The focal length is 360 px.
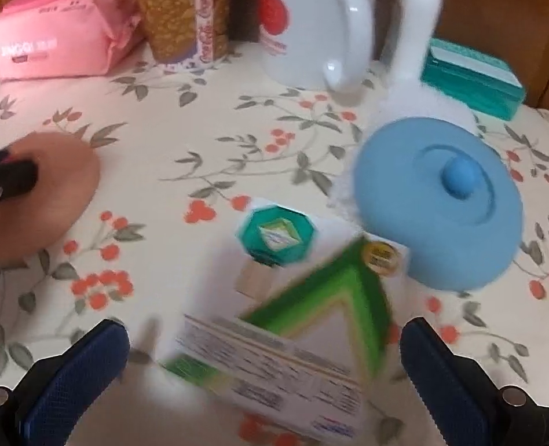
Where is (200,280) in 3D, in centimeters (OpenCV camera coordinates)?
(-3.0, 2.4, 14.2)

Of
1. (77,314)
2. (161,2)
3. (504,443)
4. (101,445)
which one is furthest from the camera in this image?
(161,2)

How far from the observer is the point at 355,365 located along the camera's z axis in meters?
0.12

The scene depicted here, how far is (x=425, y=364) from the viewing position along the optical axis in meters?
0.09

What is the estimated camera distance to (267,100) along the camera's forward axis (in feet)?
0.74

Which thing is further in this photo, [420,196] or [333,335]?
[420,196]

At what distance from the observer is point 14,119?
21.5 centimetres

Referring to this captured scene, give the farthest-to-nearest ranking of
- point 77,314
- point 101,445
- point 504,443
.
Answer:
point 77,314 → point 101,445 → point 504,443

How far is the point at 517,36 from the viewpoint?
22.8 centimetres

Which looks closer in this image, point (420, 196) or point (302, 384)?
point (302, 384)

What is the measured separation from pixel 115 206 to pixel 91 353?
0.313 ft

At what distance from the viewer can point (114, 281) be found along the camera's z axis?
13.9cm

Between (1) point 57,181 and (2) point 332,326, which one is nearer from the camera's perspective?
(2) point 332,326

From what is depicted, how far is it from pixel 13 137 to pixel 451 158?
28.0cm

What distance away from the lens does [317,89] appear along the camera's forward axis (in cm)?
23.5

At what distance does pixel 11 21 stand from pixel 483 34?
15.82 inches

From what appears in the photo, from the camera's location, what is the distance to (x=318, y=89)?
0.23 metres

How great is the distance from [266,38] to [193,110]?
73 millimetres

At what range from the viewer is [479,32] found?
23.8 centimetres

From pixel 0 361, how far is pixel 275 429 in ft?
0.39

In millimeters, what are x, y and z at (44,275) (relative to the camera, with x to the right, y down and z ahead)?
(-106, 24, 138)

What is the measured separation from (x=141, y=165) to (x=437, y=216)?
0.499ft

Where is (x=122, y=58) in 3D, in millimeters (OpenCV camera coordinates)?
(-129, -143, 264)
